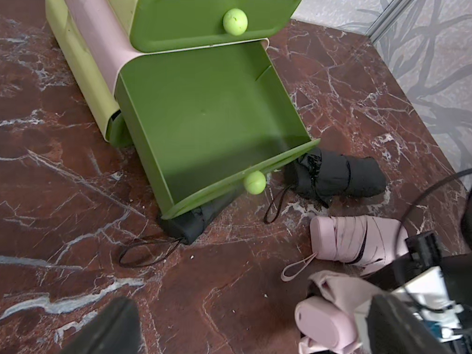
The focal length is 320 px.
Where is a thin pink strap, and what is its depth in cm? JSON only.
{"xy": [288, 278], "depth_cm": 39.8}
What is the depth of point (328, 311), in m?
0.29
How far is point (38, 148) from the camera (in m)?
0.34
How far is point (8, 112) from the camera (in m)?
0.35
